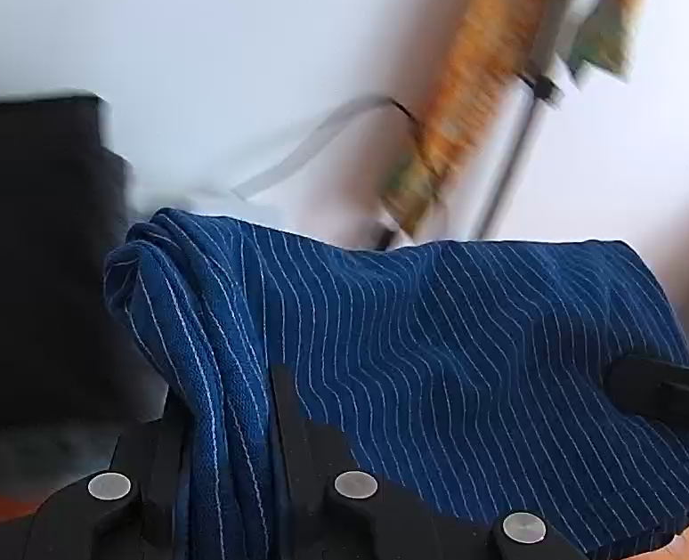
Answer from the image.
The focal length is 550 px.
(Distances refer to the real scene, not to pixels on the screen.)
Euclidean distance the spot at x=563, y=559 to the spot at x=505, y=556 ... 1 centimetre.
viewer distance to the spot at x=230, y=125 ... 47 centimetres.
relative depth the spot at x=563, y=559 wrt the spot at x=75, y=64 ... -32 centimetres.
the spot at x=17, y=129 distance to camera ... 31 centimetres.
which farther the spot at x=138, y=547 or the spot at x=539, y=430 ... The spot at x=539, y=430.
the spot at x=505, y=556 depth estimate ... 7 centimetres.
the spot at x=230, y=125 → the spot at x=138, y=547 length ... 44 centimetres.
